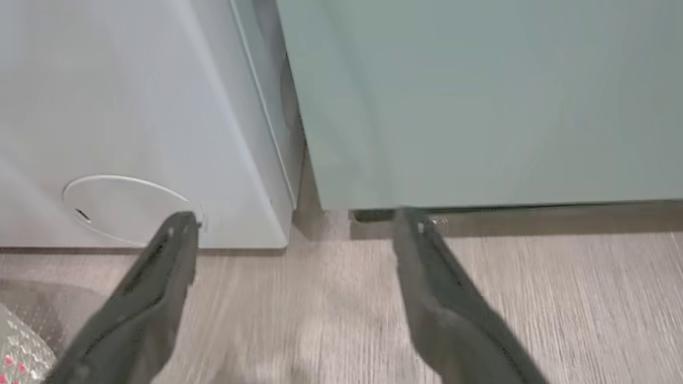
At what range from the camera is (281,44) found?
0.251 m

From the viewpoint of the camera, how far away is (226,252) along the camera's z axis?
1.480 ft

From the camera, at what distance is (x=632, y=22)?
0.725 ft

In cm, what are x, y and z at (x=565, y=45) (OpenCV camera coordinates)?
(10.4, -6.8, 23.1)

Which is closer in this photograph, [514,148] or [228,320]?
[514,148]

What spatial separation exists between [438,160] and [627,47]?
0.117 metres

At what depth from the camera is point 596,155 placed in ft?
1.007

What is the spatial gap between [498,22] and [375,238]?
10.27 inches

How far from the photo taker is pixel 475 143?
0.296 m

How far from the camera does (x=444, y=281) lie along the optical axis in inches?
3.48

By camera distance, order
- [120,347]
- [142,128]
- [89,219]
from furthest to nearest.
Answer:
1. [89,219]
2. [142,128]
3. [120,347]

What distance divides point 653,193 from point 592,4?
0.599ft

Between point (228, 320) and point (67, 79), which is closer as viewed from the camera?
point (67, 79)

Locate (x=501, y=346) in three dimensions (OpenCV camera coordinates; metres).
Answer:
(0.023, 0.023, 0.077)

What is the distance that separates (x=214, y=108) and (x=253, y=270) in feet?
0.698

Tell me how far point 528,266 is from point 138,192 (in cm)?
31.9

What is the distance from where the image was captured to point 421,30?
22.3 cm

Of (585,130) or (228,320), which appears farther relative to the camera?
(228,320)

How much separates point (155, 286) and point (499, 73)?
213 millimetres

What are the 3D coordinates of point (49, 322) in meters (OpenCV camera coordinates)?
(-0.265, 0.120, 0.426)

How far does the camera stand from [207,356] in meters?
0.400

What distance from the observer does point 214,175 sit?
0.323 m

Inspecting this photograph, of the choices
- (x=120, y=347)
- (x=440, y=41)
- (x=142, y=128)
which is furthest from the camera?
(x=142, y=128)
